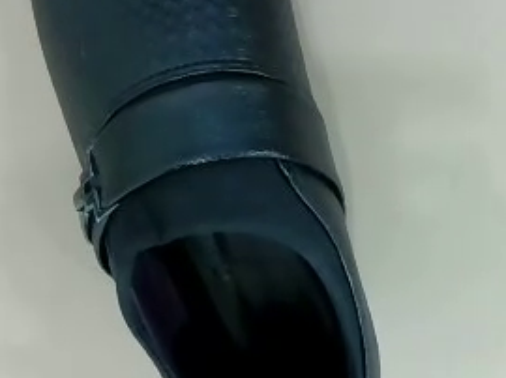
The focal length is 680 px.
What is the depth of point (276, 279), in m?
0.185
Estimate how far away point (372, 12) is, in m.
0.244
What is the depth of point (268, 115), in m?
0.171
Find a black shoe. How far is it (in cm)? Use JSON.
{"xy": [212, 197], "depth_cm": 16.1}
